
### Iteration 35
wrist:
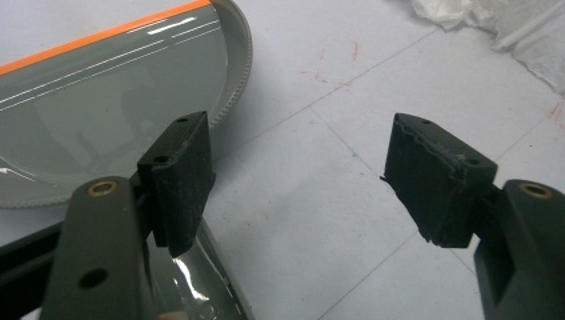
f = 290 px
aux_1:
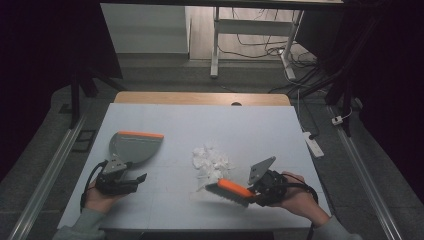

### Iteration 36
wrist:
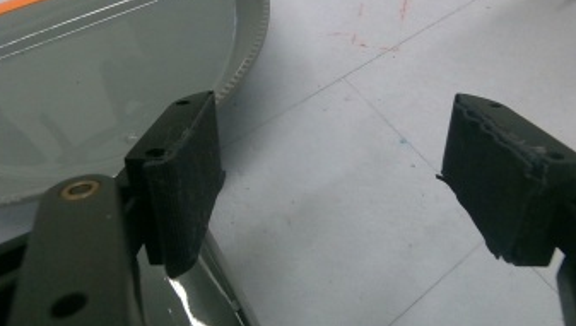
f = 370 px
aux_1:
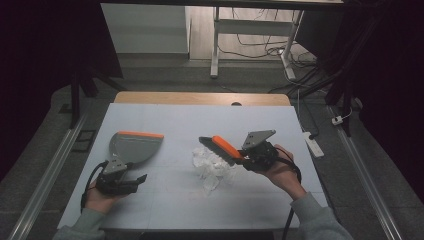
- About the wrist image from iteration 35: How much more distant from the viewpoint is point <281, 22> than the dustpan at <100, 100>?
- 0.038 meters farther.
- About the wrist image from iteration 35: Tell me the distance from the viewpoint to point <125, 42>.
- The camera is 0.205 meters from point <125, 42>.
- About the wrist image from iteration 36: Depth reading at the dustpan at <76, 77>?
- Roughly 0.181 meters from the viewpoint.
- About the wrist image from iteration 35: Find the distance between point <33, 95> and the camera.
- 0.183 meters or so.
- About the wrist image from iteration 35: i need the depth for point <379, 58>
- I'd say 0.202 meters.
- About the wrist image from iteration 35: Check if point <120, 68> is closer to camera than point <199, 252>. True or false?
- false
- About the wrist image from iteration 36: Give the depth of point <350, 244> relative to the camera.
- The camera is 0.138 meters from point <350, 244>.
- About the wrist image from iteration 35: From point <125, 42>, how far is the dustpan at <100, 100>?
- ~0.052 meters
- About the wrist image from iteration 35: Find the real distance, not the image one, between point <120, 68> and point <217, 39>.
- Just about 0.069 meters.
